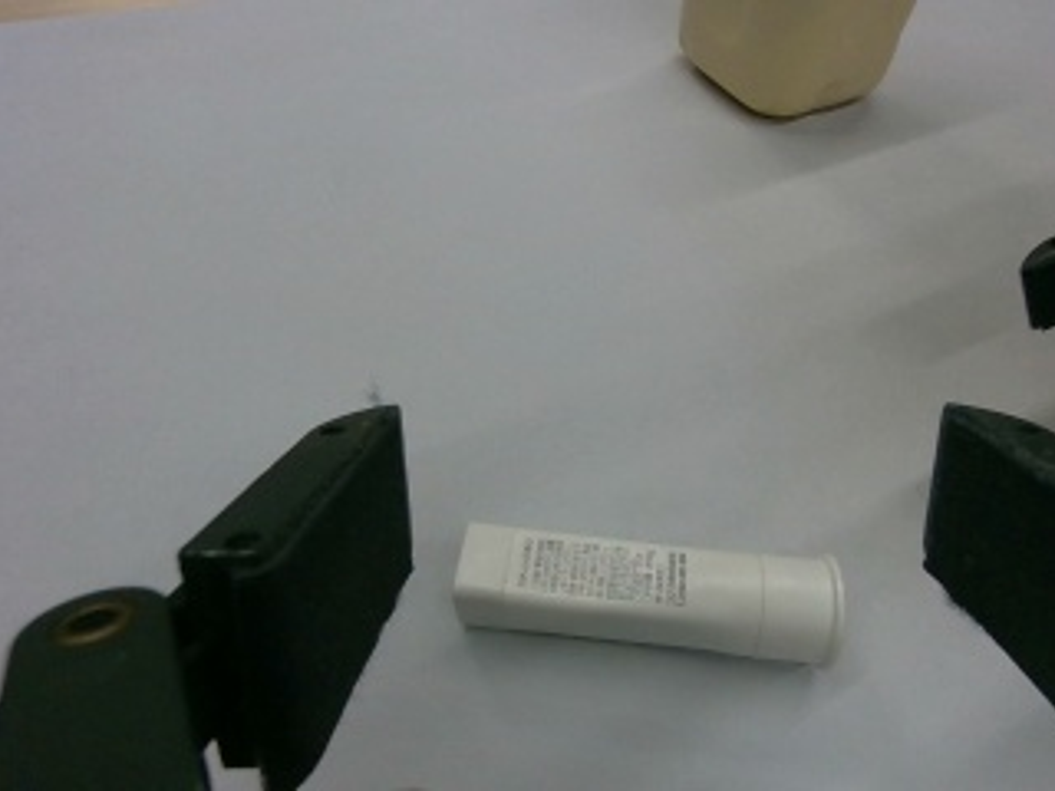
Question: What's the minimum gripper opening that fits around the white tube at [746, 604]?
Answer: 2.2 centimetres.

Question: Depth estimate for the white tube at [746, 604], please.
Answer: 16.1 centimetres.

Question: Longest side of the white tube at [746, 604] — how long?
Answer: 8.8 centimetres.

